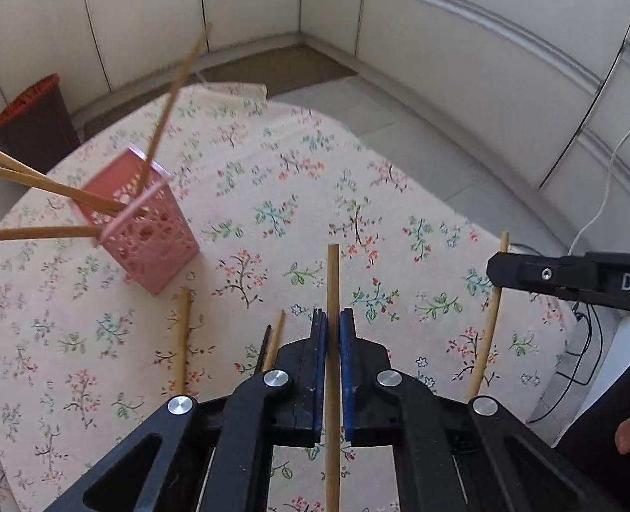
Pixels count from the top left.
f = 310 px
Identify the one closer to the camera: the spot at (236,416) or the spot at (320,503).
The spot at (236,416).
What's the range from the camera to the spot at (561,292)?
About 10.6 centimeters.
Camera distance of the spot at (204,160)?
About 35.2 centimeters.
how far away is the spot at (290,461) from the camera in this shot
About 19.2 centimeters.
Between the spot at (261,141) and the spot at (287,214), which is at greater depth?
The spot at (261,141).
